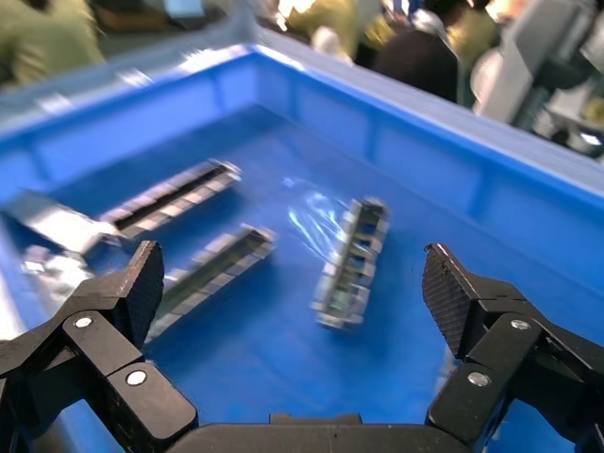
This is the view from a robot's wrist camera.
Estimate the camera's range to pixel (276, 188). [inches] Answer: 16.1 in.
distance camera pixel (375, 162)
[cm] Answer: 42.9 cm.
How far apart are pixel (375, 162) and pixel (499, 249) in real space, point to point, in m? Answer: 0.145 m.
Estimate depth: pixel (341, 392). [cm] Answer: 26.0 cm.
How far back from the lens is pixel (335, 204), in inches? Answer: 15.4 in.
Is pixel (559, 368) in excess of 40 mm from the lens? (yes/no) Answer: Yes.
